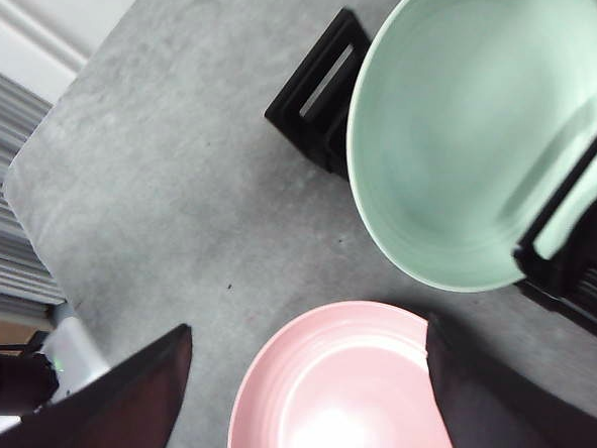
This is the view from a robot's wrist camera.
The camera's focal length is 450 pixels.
**If you measured from the camera, would the pink plate at [330, 412] or the spot at [35, 306] be closer? Reply in plain English.**
I'd say the pink plate at [330, 412].

**At which pixel can you see a green plate, and how far away, in cm?**
[472, 119], 29.4 centimetres

